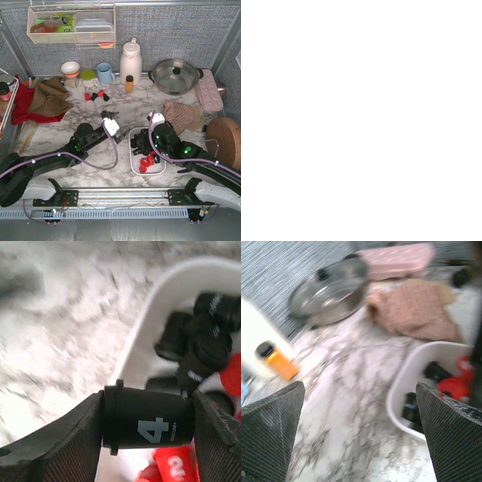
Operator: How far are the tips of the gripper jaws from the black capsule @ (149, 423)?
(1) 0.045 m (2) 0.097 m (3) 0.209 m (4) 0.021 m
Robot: (4)
